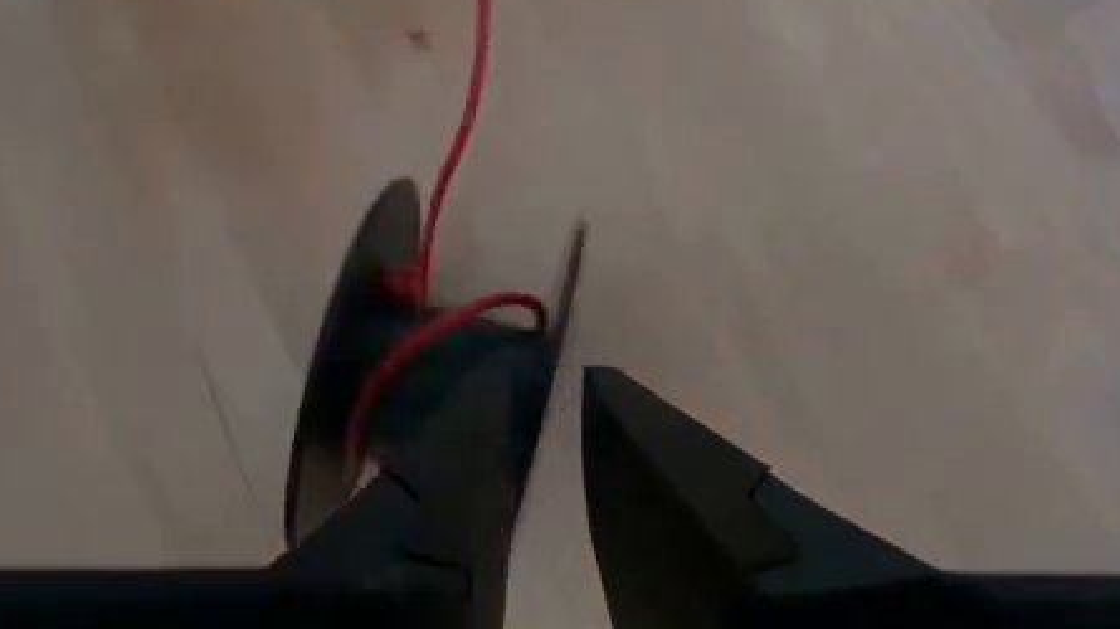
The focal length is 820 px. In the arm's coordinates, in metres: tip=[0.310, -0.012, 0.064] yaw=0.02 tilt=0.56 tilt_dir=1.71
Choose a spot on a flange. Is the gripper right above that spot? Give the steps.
Flange: at (560, 313)
Spot straight below the gripper: (541, 408)
Error right in the image: about 0.004 m
Error up in the image: about 0.020 m
Image right, in the arm's axes = (cos(yaw), sin(yaw)) = (cos(0.02), sin(0.02)) = (1.000, 0.020)
Image up, in the arm's axes = (-sin(yaw), cos(yaw)) = (-0.020, 1.000)
Move = error right * image right + error up * image up = 0.004 * (1.000, 0.020) + 0.020 * (-0.020, 1.000) = (0.004, 0.020) m
Target = tip + move = (0.310, -0.012) + (0.004, 0.020) = (0.314, 0.008) m
Distance to move = sqrt(0.004^2 + 0.020^2) = 0.02040 m
Lined up (within 0.02 m)? 0.02040 >= 0.02, so no
